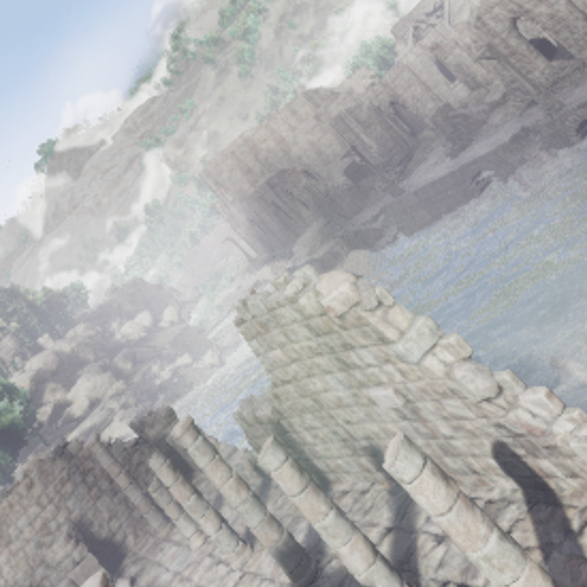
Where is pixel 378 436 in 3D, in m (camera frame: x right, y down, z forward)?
(1.49, 2.66, 15.51)

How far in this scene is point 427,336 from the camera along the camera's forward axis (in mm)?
12551

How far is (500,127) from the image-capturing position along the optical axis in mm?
44167

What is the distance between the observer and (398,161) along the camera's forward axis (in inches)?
2487

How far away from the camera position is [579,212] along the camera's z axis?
3142cm

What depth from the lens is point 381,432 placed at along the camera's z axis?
15.3 metres

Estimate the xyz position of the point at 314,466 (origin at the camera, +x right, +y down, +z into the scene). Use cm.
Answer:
(26, 405, 1893)

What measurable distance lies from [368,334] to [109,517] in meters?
17.6

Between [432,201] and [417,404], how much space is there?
35.5m

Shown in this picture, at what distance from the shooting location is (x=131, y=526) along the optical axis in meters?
27.0

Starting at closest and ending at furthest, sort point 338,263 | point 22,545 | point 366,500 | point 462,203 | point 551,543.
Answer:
point 551,543 → point 366,500 → point 22,545 → point 462,203 → point 338,263

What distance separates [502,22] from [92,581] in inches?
1544

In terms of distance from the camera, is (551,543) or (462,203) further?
(462,203)

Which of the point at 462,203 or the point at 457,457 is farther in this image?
the point at 462,203

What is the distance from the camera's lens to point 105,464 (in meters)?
24.5

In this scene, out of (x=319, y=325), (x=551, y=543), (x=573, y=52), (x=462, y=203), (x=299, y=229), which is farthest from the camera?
(x=299, y=229)

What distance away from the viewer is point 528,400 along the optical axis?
40.3 ft

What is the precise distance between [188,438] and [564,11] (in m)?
33.9

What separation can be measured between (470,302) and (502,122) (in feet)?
54.9

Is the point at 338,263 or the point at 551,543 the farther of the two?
the point at 338,263

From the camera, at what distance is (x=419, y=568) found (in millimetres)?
13766

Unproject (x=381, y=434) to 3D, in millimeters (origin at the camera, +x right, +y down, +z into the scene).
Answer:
(1519, 2598, 15375)

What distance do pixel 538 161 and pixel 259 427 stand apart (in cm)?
2537
